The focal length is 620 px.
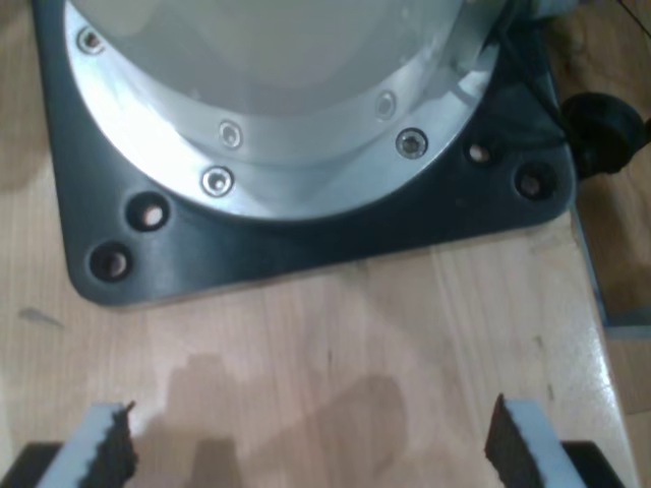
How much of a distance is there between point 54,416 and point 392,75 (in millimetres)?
129

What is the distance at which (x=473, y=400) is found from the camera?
0.567 ft

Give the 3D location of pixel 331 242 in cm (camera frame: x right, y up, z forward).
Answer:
(0.1, 0.2, 17.5)

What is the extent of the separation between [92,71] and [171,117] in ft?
0.102

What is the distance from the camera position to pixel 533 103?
17.8 centimetres

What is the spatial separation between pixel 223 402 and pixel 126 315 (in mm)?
37

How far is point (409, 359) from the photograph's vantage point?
0.573 feet

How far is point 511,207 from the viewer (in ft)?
0.574

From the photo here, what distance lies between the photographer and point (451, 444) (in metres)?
0.172

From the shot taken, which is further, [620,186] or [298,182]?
[620,186]

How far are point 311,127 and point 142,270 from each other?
66mm

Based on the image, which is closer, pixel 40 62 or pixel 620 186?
pixel 40 62

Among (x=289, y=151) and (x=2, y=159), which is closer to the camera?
(x=289, y=151)

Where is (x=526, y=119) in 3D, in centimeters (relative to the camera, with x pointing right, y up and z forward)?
(5.7, 3.7, 17.8)

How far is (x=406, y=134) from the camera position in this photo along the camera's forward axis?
0.166 m

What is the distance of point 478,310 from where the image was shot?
0.176m

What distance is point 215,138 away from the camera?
0.157m

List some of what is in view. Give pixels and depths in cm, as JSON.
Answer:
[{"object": "dark square mounting plate", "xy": [306, 239], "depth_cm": 17.5}]
